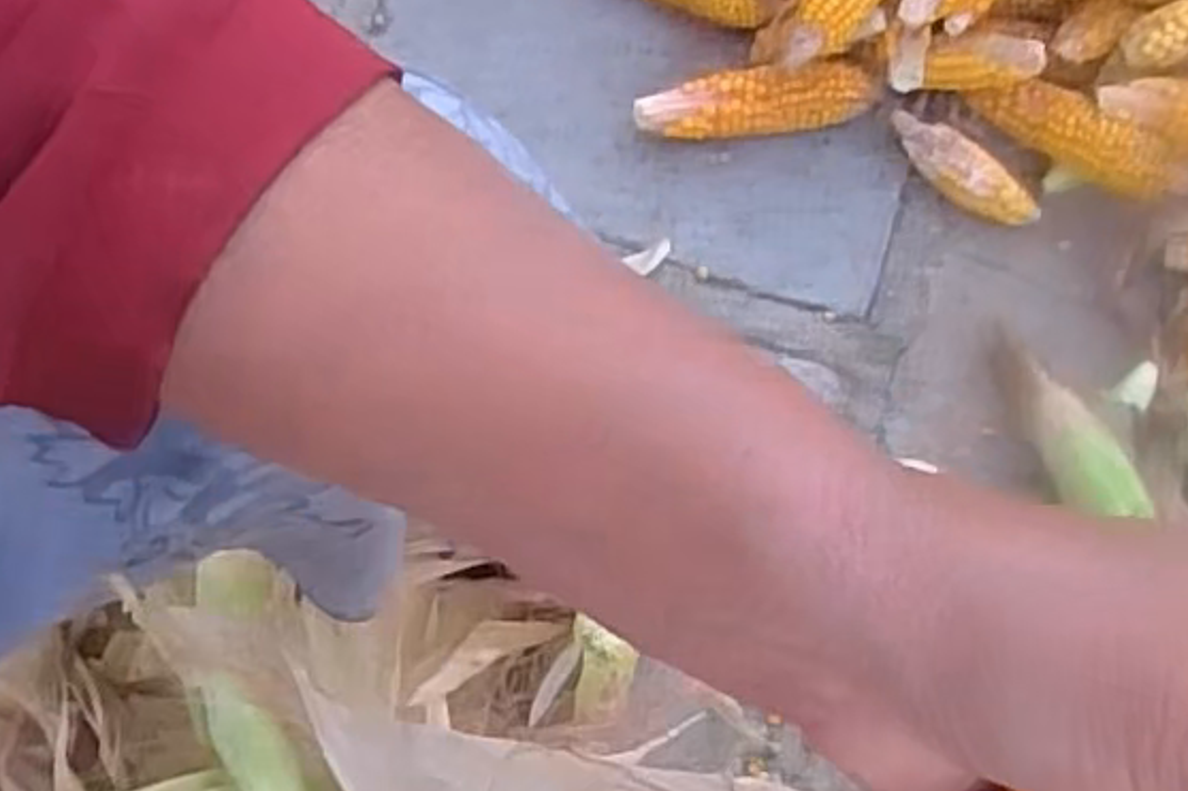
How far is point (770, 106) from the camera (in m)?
0.807
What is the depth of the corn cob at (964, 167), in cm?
84.5
